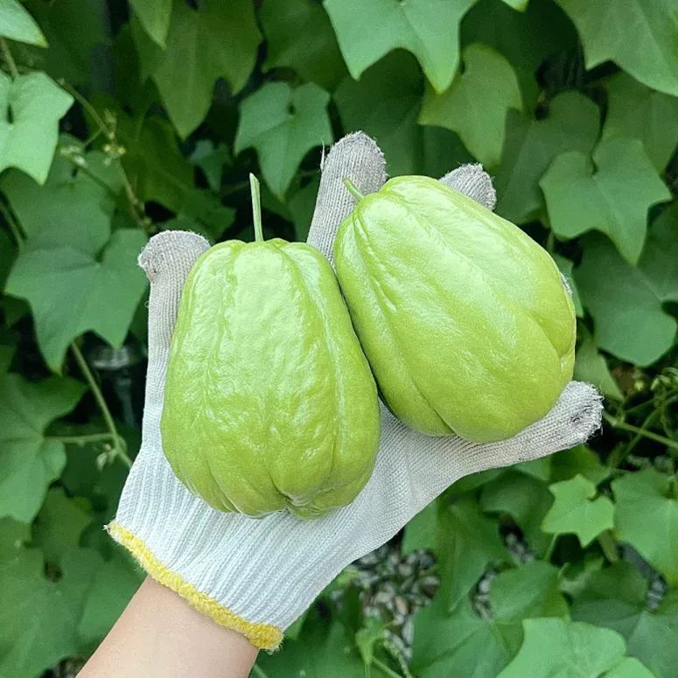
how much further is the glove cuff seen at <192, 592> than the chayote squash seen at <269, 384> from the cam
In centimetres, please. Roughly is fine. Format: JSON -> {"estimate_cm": 6}
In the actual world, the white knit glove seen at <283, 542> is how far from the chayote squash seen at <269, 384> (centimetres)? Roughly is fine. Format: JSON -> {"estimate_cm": 10}
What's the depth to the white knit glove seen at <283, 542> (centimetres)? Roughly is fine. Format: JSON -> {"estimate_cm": 46}
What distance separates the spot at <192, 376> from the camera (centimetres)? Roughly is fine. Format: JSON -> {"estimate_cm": 39}
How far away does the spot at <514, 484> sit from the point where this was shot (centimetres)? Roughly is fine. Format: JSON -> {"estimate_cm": 58}
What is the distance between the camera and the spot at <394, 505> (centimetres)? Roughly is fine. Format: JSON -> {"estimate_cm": 49}
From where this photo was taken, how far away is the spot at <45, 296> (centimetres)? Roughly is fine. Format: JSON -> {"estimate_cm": 51}
